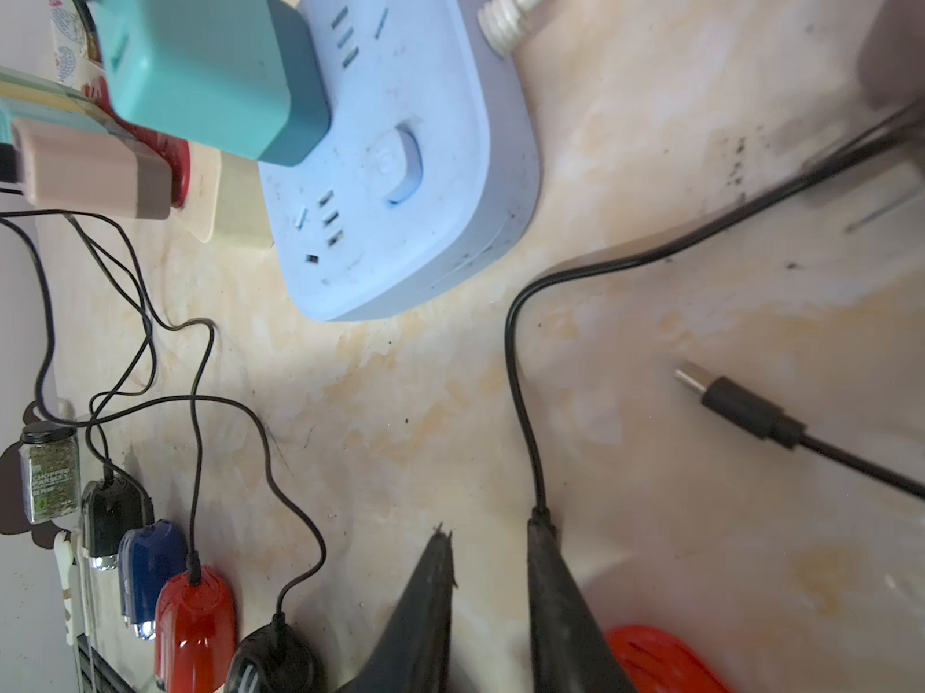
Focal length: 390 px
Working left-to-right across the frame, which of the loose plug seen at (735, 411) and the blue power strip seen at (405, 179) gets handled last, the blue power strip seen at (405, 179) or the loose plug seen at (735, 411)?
the loose plug
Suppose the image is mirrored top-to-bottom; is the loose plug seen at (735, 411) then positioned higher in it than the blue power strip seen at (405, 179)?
yes
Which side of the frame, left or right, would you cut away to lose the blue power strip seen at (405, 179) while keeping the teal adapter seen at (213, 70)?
right
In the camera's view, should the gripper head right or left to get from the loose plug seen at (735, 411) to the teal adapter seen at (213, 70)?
left
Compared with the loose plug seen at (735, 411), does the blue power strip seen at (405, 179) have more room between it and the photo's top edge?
no
